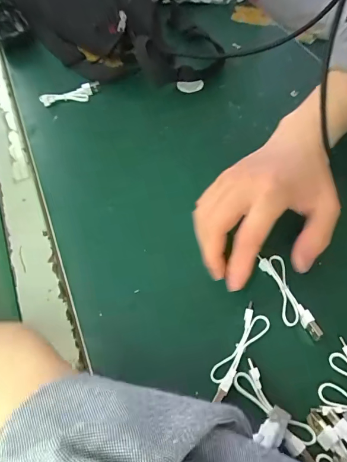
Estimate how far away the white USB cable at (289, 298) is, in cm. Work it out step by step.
Edges: (267, 257), (314, 340)
Physical span ≈ 7.9 cm
Span in pixels = √((314 - 267)² + (340 - 257)²) = 95 px
Focal length ≈ 350 px
Distance = focal length · physical span / span in pixels = 350 · 7.9 / 95 = 29.1 cm
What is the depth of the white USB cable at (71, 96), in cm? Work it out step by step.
Edges: (39, 100), (98, 84)
Physical span ≈ 7.8 cm
Span in pixels = √((98 - 39)² + (100 - 84)²) = 61 px
Distance = focal length · physical span / span in pixels = 350 · 7.8 / 61 = 44.8 cm
